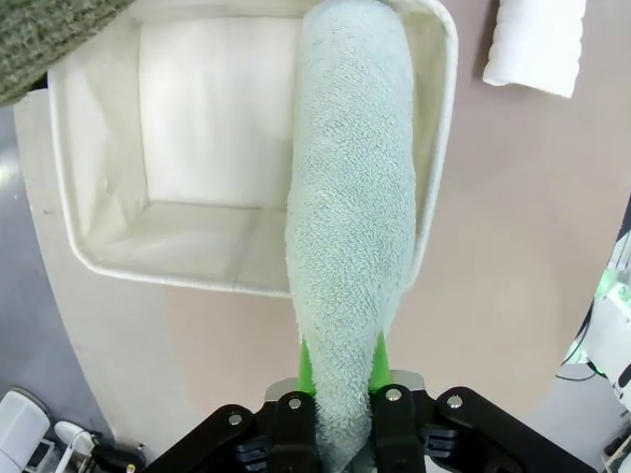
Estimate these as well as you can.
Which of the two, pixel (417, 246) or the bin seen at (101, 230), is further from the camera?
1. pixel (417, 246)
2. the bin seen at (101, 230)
2.
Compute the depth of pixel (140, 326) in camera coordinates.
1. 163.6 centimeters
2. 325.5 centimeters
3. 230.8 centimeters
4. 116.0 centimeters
1.
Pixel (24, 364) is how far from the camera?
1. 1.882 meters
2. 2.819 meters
1.
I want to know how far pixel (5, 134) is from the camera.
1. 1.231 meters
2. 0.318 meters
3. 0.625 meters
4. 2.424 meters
1.
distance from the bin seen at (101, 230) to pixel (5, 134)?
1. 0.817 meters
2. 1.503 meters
2.
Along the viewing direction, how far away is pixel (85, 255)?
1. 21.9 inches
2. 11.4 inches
2.
